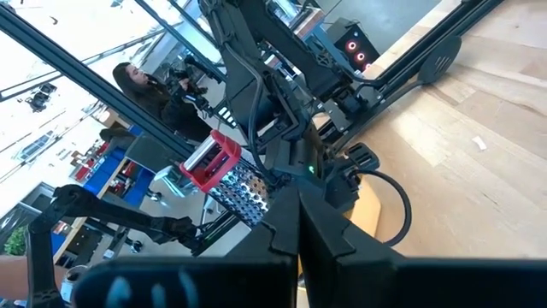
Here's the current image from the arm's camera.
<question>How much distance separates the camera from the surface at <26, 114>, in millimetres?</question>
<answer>4307</answer>
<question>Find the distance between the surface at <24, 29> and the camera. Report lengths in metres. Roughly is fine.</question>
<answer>0.52</answer>
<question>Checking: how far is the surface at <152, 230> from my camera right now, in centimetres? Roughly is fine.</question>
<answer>79</answer>
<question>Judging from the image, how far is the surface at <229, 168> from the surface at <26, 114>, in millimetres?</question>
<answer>5356</answer>
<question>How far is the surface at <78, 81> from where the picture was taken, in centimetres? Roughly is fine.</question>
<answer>57</answer>
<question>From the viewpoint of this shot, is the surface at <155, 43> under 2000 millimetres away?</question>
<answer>no</answer>
